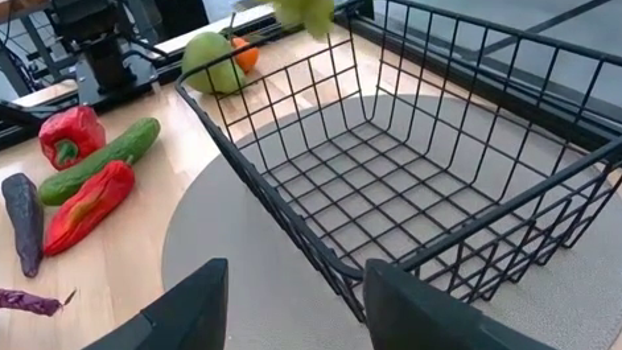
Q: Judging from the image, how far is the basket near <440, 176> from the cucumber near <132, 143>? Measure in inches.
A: 13.3
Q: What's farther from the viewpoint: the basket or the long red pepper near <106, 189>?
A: long red pepper
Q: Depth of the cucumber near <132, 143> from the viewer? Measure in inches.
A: 19.7
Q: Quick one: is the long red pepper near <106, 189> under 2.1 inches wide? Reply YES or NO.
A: YES
